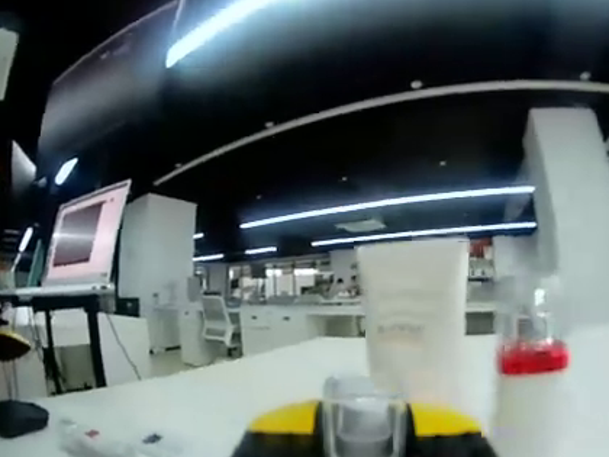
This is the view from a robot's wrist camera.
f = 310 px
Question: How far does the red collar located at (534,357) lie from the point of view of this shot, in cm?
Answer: About 9.7 cm from the camera.

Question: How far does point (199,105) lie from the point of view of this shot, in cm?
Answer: Somewhere near 280.5 cm.

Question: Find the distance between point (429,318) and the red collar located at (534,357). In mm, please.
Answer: Estimated: 55 mm.

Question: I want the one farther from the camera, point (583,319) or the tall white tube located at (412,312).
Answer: I'd go with point (583,319).

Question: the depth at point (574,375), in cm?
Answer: Maybe 29.8 cm.

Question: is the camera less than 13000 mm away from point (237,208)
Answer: yes

